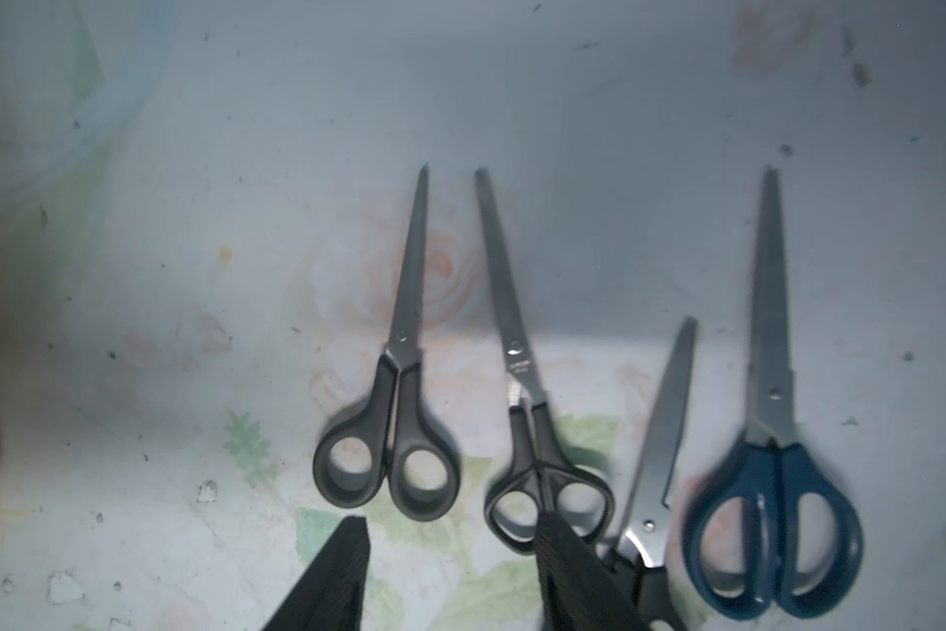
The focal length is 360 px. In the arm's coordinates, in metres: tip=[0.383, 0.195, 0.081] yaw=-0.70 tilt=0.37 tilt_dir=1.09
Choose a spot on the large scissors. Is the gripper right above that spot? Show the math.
Large scissors: at (633, 561)
Spot straight below the gripper: (454, 427)
Gap right in the picture ≈ 0.080 m
Gap up in the picture ≈ -0.055 m
Picture right, in the arm's axes = (cos(yaw), sin(yaw)) = (cos(-0.70), sin(-0.70)) = (0.765, -0.644)
Picture up, in the arm's axes = (-sin(yaw), cos(yaw)) = (0.644, 0.765)
Move = gap right × picture right + gap up × picture up = 0.080 × (0.765, -0.644) + (-0.055) × (0.644, 0.765) = (0.026, -0.094) m
Target = tip + move = (0.383, 0.195) + (0.026, -0.094) = (0.409, 0.101) m
Length of the move = √(0.026² + (-0.094)²) = 0.098 m
Lined up (within 0.02 m)? 0.098 ≥ 0.02, so no
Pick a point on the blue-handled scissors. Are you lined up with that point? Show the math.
Blue-handled scissors: at (771, 473)
Spot straight below the gripper: (454, 427)
Gap right in the picture ≈ 0.130 m
Gap up in the picture ≈ -0.011 m
Picture right, in the arm's axes = (cos(yaw), sin(yaw)) = (cos(-0.70), sin(-0.70)) = (0.765, -0.644)
Picture up, in the arm's axes = (-sin(yaw), cos(yaw)) = (0.644, 0.765)
Move = gap right × picture right + gap up × picture up = 0.130 × (0.765, -0.644) + (-0.011) × (0.644, 0.765) = (0.092, -0.092) m
Target = tip + move = (0.383, 0.195) + (0.092, -0.092) = (0.475, 0.103) m
Length of the move = √(0.092² + (-0.092)²) = 0.130 m
Lined up (within 0.02 m)? 0.130 ≥ 0.02, so no
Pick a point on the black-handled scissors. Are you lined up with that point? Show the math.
Black-handled scissors: at (347, 490)
Spot straight below the gripper: (454, 427)
Gap right in the picture ≈ -0.050 m
Gap up in the picture ≈ -0.030 m
Picture right, in the arm's axes = (cos(yaw), sin(yaw)) = (cos(-0.70), sin(-0.70)) = (0.765, -0.644)
Picture up, in the arm's axes = (-sin(yaw), cos(yaw)) = (0.644, 0.765)
Move = gap right × picture right + gap up × picture up = -0.050 × (0.765, -0.644) + (-0.030) × (0.644, 0.765) = (-0.058, 0.009) m
Target = tip + move = (0.383, 0.195) + (-0.058, 0.009) = (0.325, 0.204) m
Length of the move = √((-0.058)² + 0.009²) = 0.059 m
Lined up (within 0.02 m)? 0.059 ≥ 0.02, so no
